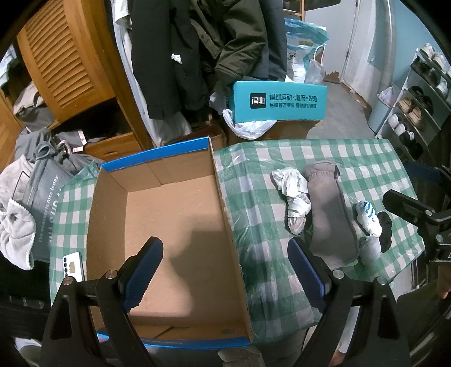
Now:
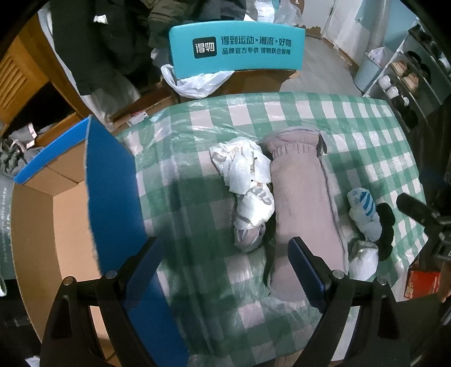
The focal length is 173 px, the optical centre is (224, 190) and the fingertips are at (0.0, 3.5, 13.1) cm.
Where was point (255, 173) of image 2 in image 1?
[300, 187]
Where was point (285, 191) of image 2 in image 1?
[317, 198]
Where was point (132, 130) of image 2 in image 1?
[215, 154]
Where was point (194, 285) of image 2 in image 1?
[261, 256]
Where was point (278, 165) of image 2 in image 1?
[312, 183]
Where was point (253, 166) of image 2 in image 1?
[298, 183]
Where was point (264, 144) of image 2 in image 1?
[303, 172]
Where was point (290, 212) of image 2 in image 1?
[320, 212]
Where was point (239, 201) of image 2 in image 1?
[291, 203]
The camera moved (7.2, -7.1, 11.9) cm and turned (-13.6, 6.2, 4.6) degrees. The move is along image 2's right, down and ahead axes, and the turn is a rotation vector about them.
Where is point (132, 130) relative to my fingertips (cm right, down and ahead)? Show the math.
Match in image 1: (215, 154)
Lens distortion: too large to triangulate
Depth ~ 23.1 cm
Right of the camera ~ -14.3 cm
Down from the camera ~ -9.3 cm
Offset = (right, down, depth) - fingertips = (-14.3, -9.3, 23.1) - (0.0, 3.5, 13.1) = (-14.3, -12.8, 10.0) cm
Between the fingers? no
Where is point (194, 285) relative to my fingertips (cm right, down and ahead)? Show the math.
Match in image 1: (261, 256)
Lens distortion: too large to triangulate
Depth ~ 17.9 cm
Right of the camera ~ -3.6 cm
Down from the camera ~ 11.2 cm
Offset = (right, down, depth) - fingertips = (-3.6, 11.2, 17.9) - (0.0, 3.5, 13.1) = (-3.6, 7.7, 4.8) cm
Between the fingers? no
